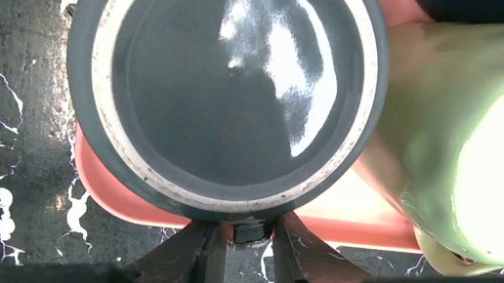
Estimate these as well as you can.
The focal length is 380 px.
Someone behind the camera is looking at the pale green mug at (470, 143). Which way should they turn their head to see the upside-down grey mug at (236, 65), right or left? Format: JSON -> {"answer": "left"}
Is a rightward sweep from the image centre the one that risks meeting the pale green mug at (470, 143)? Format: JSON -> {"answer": "yes"}
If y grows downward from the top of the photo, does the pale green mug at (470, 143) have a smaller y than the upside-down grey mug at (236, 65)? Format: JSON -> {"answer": "no"}
